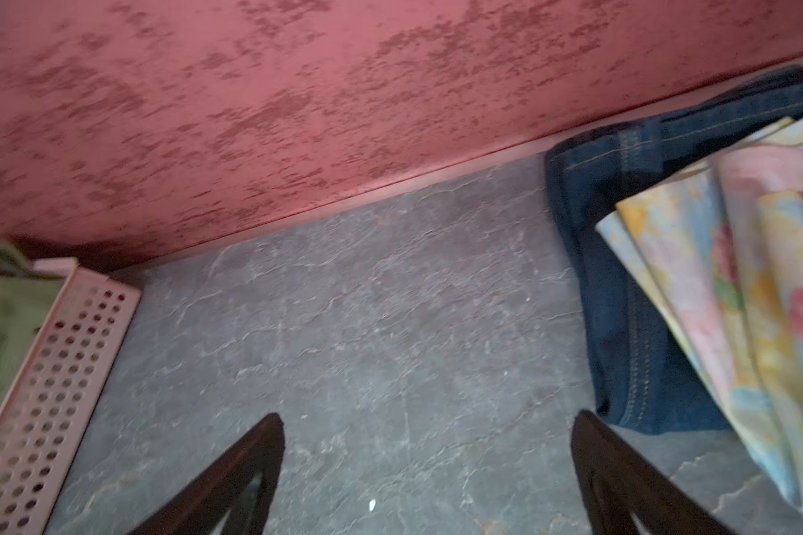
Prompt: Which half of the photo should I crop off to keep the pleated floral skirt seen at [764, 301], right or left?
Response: left

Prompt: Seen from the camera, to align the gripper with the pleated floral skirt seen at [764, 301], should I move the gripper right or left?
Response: right

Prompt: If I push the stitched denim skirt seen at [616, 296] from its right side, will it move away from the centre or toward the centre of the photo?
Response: toward the centre

